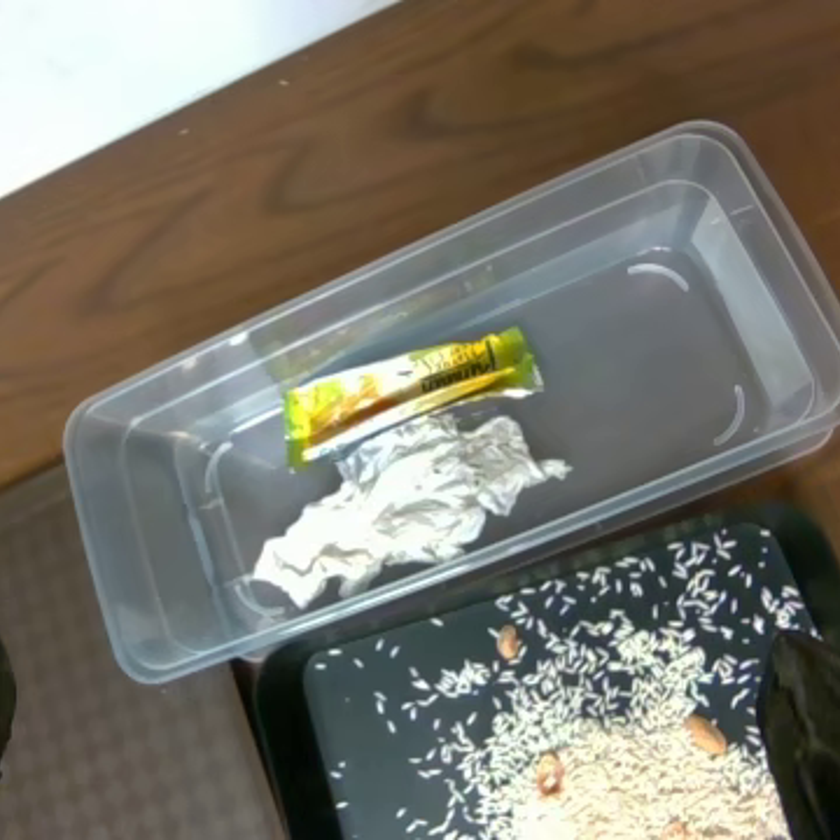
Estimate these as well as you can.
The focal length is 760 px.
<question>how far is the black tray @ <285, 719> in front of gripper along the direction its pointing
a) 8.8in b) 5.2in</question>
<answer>a)</answer>
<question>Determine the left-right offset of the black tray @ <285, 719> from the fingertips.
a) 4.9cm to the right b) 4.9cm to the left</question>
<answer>b)</answer>
